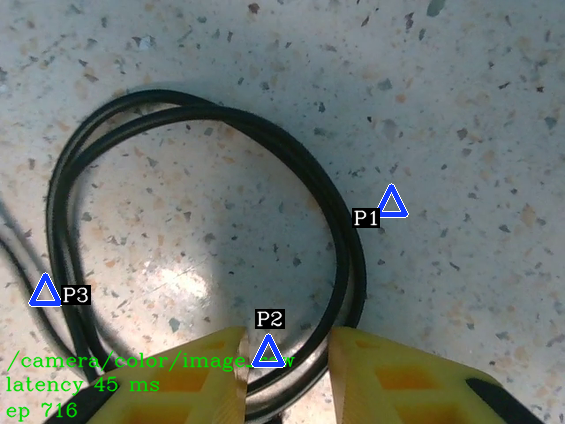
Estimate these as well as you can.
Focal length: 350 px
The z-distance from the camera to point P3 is ten centimetres.
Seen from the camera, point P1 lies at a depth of nine centimetres.
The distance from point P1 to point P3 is ten centimetres.
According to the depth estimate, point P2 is ten centimetres from the camera.
